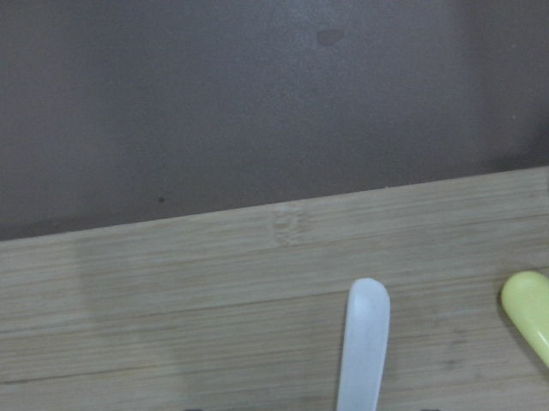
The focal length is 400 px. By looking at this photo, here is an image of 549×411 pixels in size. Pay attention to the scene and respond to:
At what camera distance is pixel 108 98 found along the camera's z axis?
0.641ft

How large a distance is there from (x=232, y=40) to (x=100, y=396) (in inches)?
6.90

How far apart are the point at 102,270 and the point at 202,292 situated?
0.151 ft

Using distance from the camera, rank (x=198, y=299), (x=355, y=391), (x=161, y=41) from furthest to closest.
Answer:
(x=161, y=41), (x=198, y=299), (x=355, y=391)

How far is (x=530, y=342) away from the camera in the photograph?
161mm

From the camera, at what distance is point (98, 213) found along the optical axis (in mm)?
194

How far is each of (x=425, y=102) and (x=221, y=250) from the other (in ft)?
0.39

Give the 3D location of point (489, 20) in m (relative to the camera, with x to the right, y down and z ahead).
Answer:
(0.101, -0.087, 0.187)

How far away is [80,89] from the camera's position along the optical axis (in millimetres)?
196

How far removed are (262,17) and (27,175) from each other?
0.14 m

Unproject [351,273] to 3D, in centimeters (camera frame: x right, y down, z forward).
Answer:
(3.3, 3.0, 17.1)

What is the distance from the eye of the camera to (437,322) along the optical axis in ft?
0.56

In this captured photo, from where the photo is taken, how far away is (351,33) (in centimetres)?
19.0

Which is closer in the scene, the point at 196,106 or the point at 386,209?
the point at 386,209

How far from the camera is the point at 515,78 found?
0.610 ft

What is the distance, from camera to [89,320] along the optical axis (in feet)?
0.58

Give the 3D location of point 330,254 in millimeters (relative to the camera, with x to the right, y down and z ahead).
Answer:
(24, 22, 172)

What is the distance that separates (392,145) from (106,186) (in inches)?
5.49

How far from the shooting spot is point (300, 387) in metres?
0.17

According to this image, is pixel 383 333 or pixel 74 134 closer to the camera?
pixel 383 333

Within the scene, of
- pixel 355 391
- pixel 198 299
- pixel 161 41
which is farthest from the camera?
pixel 161 41

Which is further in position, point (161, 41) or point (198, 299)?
point (161, 41)

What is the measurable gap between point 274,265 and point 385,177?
67 millimetres
